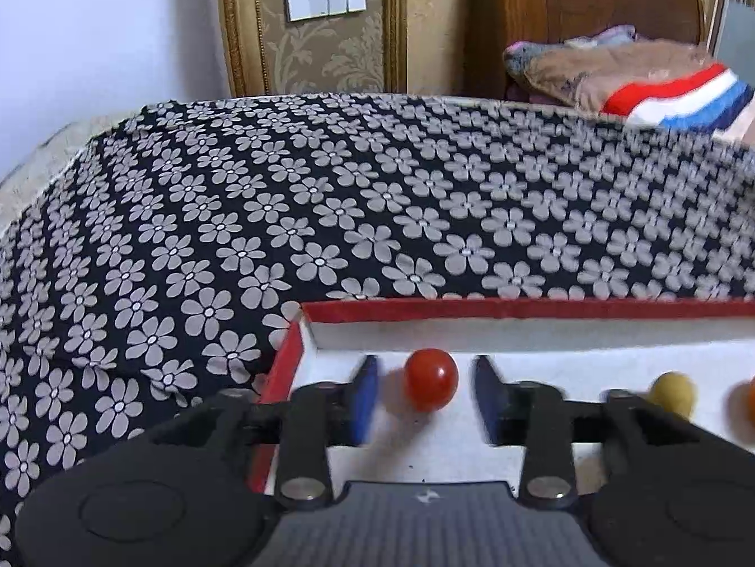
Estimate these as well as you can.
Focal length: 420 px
To bring the red-rimmed white tray at (x=587, y=348) to the horizontal middle of the image, push it to the left.
For the red-rimmed white tray at (x=587, y=348) to end up where the red tomato at (x=432, y=376) is, the camera-frame move is 83 mm left, 4 mm down and 32 mm back.
